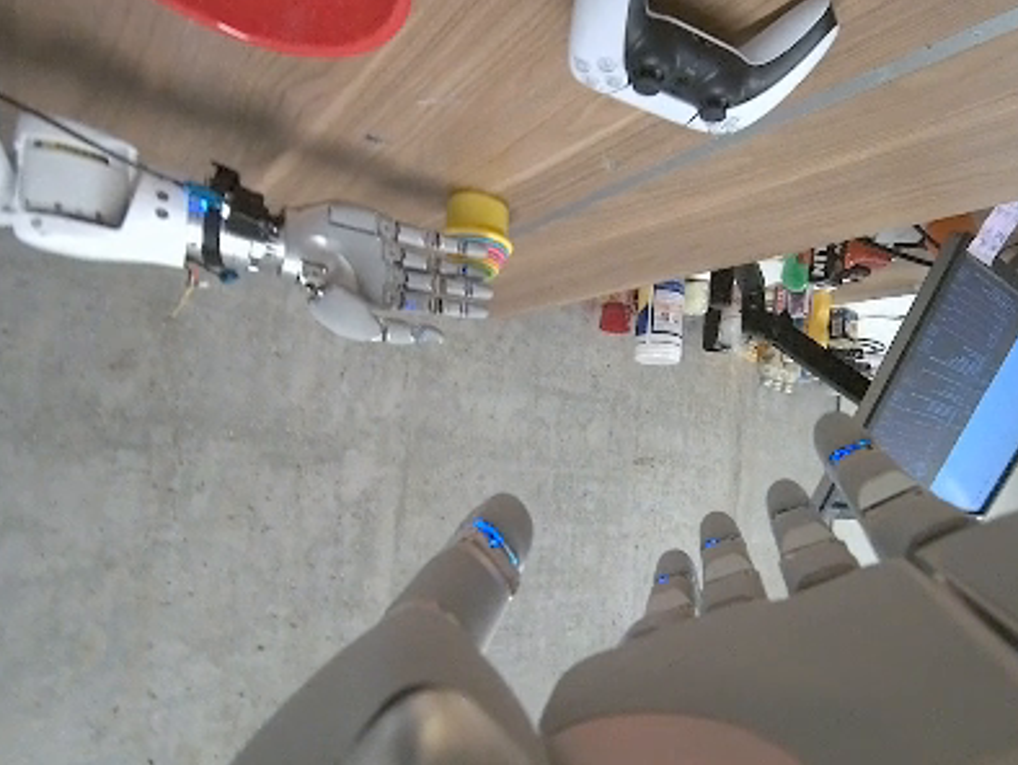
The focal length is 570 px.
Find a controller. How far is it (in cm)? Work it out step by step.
Position in the image: (647, 58)
Opposite edges: (572, 31), (810, 70)
Size in the image = √((810 - 572)² + (70 - 31)²) = 241 px
True size ≈ 14.9 cm
Distance = focal length × true size / size in the image = 570 × 14.9 / 241 = 35.2 cm
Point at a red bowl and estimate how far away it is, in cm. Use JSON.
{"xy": [319, 11], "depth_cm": 33.8}
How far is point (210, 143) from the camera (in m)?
0.58
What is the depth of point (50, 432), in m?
0.77
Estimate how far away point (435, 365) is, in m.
1.15
